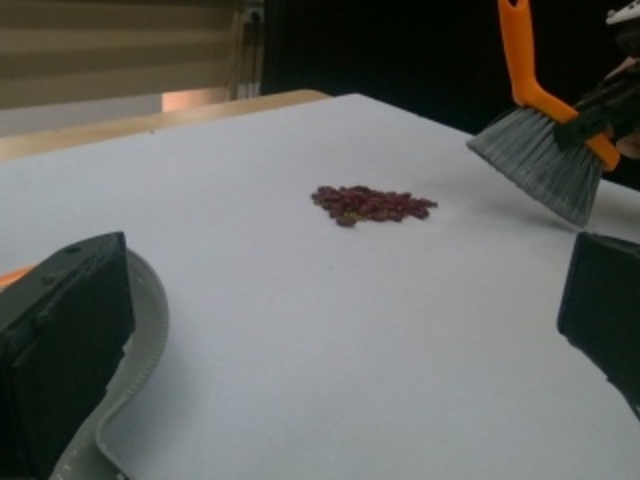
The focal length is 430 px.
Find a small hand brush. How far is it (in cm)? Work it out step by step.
Position in the image: (551, 173)
Edge pixels: (476, 152), (560, 101)
Size in pixels = √((560 − 476)² + (152 − 101)²) = 98 px
Real size ≈ 8.2 cm
Depth = focal length × real size / size in pixels = 430 × 8.2 / 98 = 36.0 cm
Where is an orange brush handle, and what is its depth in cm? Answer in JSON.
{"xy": [531, 95], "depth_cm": 37.3}
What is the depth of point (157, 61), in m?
1.616
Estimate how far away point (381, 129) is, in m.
0.604
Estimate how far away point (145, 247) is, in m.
0.302
